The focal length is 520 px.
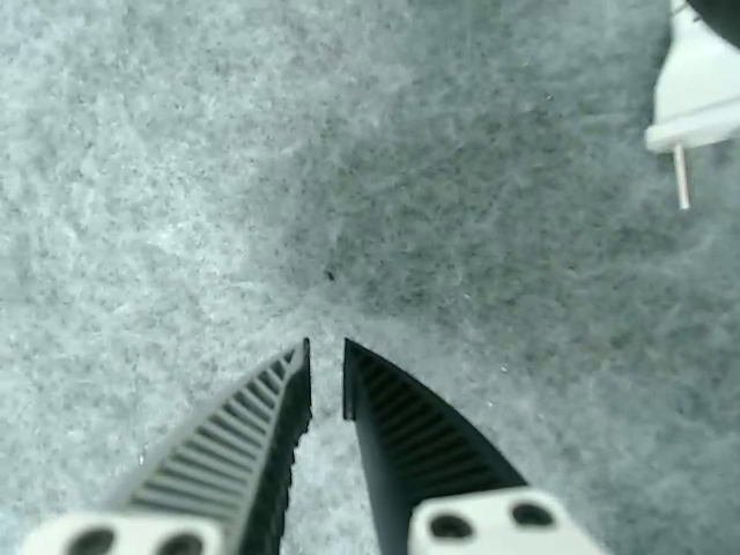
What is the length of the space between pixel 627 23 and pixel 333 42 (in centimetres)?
5.9

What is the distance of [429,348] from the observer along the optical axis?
0.12m

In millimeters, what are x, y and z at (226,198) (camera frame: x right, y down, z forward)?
(-31, -17, 123)

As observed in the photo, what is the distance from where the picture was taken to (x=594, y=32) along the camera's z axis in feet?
0.34

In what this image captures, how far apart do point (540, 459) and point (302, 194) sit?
8.2cm

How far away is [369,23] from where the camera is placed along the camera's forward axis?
4.37 inches

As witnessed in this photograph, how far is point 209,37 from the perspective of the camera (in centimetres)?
11.6

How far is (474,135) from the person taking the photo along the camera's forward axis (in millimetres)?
112

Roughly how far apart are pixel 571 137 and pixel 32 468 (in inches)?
6.42

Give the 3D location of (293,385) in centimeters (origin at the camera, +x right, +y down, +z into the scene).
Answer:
(-1.3, 2.3, 10.5)

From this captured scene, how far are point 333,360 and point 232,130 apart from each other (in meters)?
0.06

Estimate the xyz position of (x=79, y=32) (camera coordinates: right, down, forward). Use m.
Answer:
(-0.064, -0.055, 0.121)

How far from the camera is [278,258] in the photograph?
12.4 cm

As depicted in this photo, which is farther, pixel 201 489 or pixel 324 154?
pixel 324 154

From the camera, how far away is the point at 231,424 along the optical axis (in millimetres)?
93

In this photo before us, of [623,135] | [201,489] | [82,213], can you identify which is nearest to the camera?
[201,489]

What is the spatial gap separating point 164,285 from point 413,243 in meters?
0.06

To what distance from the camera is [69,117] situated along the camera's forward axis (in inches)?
4.94

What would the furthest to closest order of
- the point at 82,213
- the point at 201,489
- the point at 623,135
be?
the point at 82,213 > the point at 623,135 > the point at 201,489

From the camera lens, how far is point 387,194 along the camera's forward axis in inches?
4.61

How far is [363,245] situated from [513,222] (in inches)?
1.32

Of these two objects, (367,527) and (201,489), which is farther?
(367,527)
